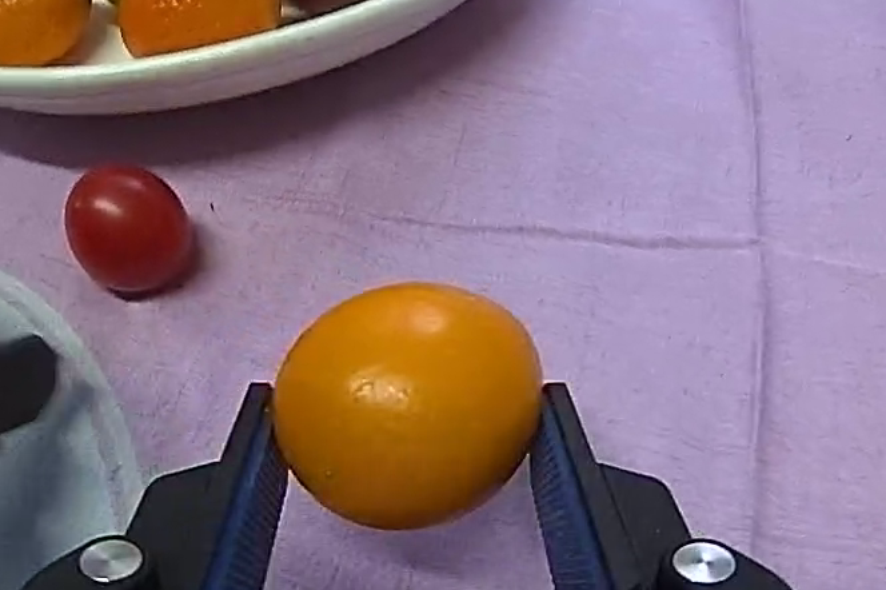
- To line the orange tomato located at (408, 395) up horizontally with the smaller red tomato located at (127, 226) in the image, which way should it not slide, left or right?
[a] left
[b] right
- [b] right
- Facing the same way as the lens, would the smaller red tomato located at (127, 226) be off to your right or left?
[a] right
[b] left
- [b] left
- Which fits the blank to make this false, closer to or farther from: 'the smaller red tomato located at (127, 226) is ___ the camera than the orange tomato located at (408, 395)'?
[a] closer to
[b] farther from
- [a] closer to
